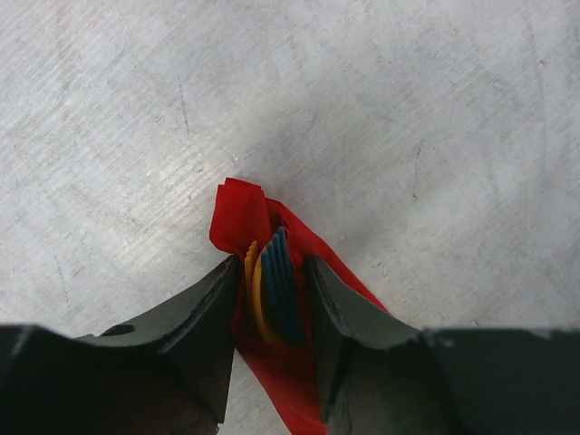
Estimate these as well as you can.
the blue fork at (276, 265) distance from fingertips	1.3 cm
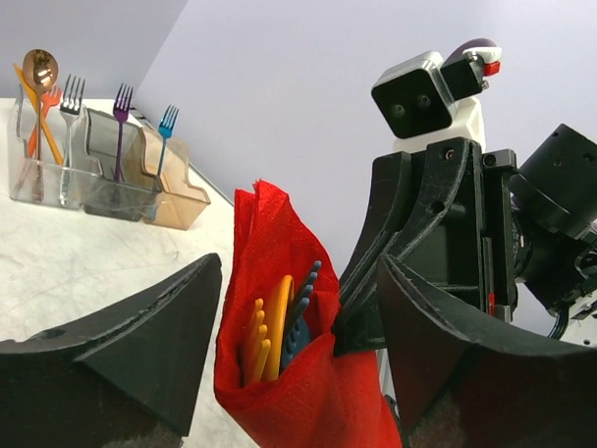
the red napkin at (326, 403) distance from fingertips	5.1 cm
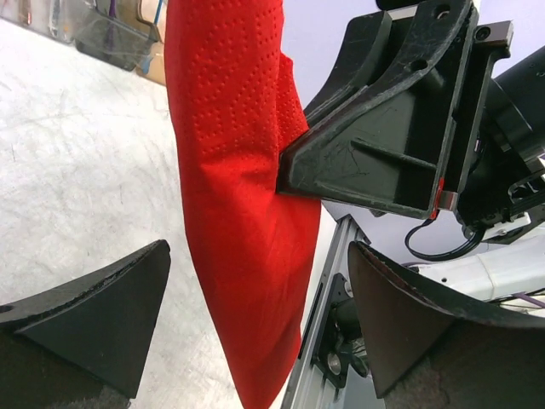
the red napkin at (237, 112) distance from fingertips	8.2 cm
